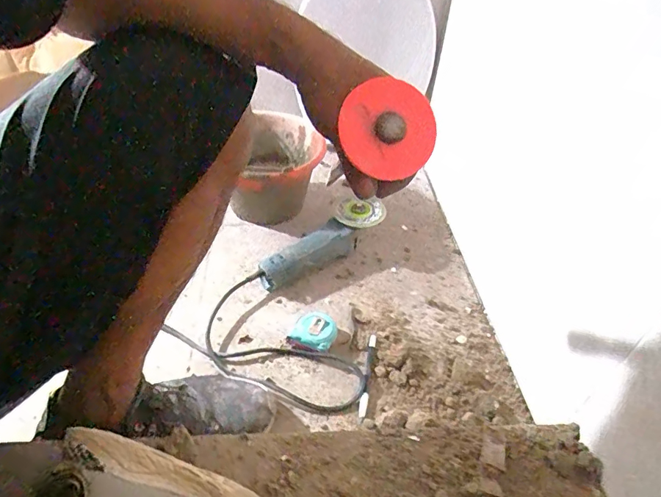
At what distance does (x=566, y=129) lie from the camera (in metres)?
0.665

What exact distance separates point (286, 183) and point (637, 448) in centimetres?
63.4

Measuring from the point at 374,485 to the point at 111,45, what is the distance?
19.65 inches

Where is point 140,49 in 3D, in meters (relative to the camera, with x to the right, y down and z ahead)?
(-0.160, -0.167, 0.379)

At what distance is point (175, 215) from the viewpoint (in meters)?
0.424

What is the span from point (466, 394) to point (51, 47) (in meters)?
1.162

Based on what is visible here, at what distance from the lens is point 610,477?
0.508 m

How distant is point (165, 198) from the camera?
0.418 metres

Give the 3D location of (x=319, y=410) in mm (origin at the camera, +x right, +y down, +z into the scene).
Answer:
(-16, 230, 642)

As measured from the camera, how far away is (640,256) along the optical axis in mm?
807

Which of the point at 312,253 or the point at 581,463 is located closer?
the point at 581,463

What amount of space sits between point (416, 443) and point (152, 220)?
384mm

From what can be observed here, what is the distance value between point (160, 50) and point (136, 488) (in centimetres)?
37.8

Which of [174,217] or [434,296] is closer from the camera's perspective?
[174,217]

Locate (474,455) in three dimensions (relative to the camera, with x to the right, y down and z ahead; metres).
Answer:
(0.167, 0.240, 0.523)

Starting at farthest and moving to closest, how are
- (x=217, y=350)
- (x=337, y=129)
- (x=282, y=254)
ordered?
(x=282, y=254), (x=217, y=350), (x=337, y=129)

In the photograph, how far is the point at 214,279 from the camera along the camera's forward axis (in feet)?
2.696

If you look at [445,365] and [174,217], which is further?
[445,365]

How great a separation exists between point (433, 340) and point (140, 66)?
0.583 meters

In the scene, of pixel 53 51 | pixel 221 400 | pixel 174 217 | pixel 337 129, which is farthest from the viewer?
pixel 53 51

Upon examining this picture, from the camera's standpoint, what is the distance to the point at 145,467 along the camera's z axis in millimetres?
407

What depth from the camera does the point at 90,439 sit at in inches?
16.51

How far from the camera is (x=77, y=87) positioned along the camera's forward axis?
36.9 cm
